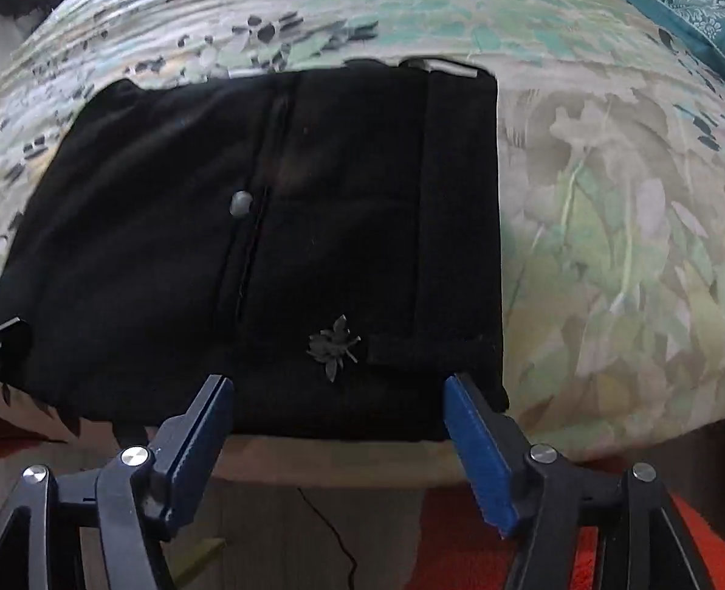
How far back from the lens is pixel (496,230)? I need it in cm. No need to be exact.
14 centimetres
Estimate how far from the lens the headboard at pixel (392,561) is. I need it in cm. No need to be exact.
I can't spot any headboard.
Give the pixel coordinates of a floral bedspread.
(634,230)
